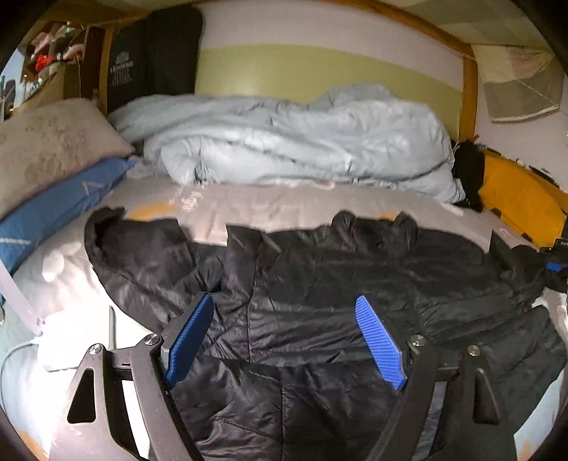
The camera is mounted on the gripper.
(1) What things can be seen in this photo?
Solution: A black jacket, a bed with a patterned sheet, a crumpled grey cover, pillows, a wooden-framed headboard, dark clothing hanging at the back and gripper fingers with blue pads are in view.
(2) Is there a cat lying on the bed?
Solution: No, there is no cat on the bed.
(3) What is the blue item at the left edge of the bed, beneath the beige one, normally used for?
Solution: Resting your head on
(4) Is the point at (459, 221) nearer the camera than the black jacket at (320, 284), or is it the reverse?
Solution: the black jacket at (320, 284)
